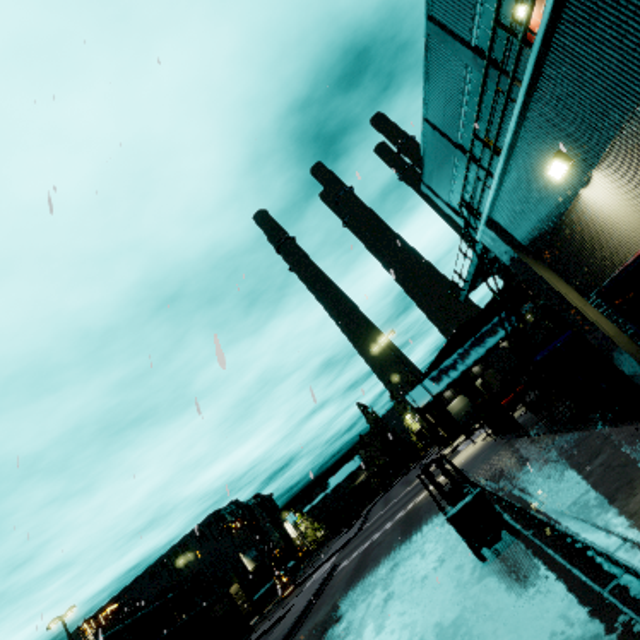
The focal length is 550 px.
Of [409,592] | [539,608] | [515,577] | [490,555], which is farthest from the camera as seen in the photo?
[409,592]

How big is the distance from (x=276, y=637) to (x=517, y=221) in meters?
27.6

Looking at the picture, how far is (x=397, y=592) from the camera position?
18201 mm

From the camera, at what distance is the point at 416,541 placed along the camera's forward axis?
80.8ft

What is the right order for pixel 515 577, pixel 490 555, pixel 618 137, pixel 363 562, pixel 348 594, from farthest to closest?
pixel 363 562 > pixel 348 594 > pixel 490 555 > pixel 515 577 > pixel 618 137

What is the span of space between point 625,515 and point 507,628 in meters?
2.50

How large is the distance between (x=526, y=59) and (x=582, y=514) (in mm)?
16477

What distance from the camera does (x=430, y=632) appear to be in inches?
478

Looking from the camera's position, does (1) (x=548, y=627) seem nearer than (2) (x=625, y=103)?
No

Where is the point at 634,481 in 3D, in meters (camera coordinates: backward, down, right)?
(-9.55, 2.44, 4.93)

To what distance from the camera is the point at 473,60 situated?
72.4ft

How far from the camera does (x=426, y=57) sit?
979 inches

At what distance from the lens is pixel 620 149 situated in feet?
23.2

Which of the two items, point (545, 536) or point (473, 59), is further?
point (473, 59)

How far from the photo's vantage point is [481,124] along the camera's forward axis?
26088 mm

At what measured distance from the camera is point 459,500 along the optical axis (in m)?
14.3

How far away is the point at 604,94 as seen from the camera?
6.54 meters

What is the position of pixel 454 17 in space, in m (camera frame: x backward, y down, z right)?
(-21.19, -12.37, 5.45)

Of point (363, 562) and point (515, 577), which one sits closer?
point (515, 577)

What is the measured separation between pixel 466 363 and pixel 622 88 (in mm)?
67429

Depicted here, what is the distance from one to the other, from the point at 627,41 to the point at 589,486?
8.27m

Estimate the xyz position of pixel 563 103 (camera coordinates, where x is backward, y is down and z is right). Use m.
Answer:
(-7.23, -2.94, 3.24)

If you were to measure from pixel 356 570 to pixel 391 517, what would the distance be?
15.6m
